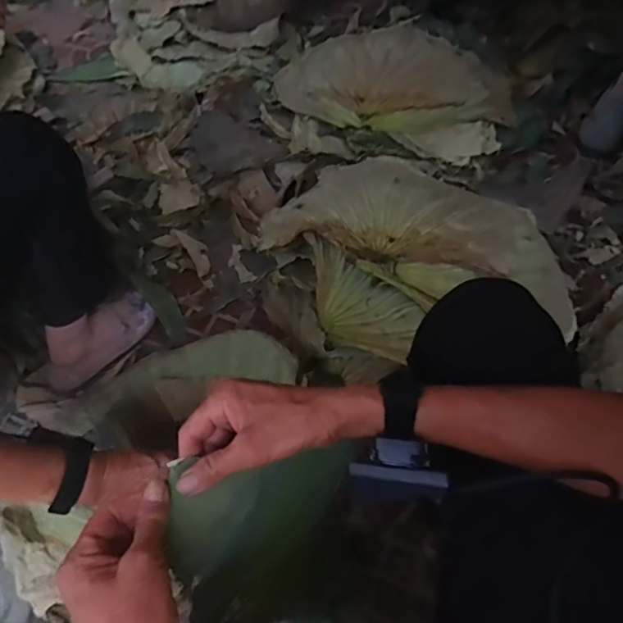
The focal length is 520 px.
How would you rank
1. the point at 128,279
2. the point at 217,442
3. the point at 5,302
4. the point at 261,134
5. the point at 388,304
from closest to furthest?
the point at 217,442
the point at 388,304
the point at 5,302
the point at 128,279
the point at 261,134

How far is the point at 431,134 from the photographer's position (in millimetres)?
1183

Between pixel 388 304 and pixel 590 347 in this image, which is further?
pixel 590 347

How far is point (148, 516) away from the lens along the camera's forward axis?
0.357 m

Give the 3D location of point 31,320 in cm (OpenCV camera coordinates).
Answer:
(-49.6, 1.7, 92.0)

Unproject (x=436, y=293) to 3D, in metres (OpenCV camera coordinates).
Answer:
(0.185, -0.027, 0.768)

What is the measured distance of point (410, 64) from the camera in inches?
50.65

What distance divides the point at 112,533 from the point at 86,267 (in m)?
0.478

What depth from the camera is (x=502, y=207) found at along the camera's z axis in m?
0.951

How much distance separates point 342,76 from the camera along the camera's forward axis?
4.207 ft

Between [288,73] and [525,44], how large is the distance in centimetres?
73.1

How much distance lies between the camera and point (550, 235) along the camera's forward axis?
3.665 feet

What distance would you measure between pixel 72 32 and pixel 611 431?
184.7 cm

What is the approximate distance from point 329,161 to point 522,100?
0.538 meters

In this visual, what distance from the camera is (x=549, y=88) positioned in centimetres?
136.4

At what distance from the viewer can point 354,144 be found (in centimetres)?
123.2

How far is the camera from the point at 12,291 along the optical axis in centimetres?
88.8

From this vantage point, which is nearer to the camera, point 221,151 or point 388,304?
point 388,304

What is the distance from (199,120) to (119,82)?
1.163 feet

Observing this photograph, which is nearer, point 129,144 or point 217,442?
point 217,442

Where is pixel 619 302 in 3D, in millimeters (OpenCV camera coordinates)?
(578, -16, 975)

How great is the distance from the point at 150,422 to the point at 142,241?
418mm

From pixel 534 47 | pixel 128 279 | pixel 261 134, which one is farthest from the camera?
pixel 534 47
